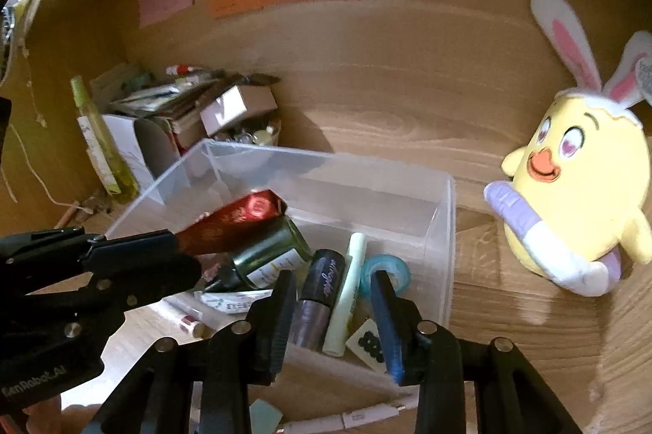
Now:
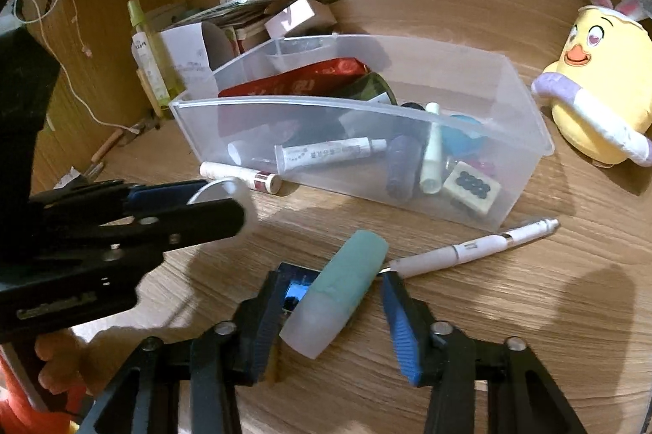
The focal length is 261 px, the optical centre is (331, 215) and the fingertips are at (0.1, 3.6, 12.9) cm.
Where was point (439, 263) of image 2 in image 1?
[325, 430]
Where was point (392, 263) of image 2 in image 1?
[286, 426]
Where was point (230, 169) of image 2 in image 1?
[161, 306]
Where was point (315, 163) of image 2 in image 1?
[231, 313]
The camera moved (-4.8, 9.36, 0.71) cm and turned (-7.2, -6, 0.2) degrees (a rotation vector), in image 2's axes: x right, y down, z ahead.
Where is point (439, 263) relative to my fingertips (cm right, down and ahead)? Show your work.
Same point in image 1: (325, 430)
Lens distortion: too large to triangulate
Depth ≈ 13.2 cm
Right of the camera ≈ 5.9 cm
Down from the camera ≈ 2.7 cm
Offset = (right, down, depth) - fingertips = (5.9, 2.7, 13.2) - (0.1, 3.6, 12.9) = (5.8, -0.9, 0.3) cm
Between the fingers? no
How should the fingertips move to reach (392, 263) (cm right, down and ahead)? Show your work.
Same point in image 1: (286, 426)
Lens distortion: too large to triangulate
Depth ≈ 13.5 cm
Right of the camera ≈ 3.3 cm
Down from the camera ≈ 2.6 cm
Offset = (right, down, depth) - fingertips = (3.3, 2.6, 13.5) - (0.1, 3.6, 12.9) = (3.2, -1.0, 0.6) cm
Between the fingers? maybe
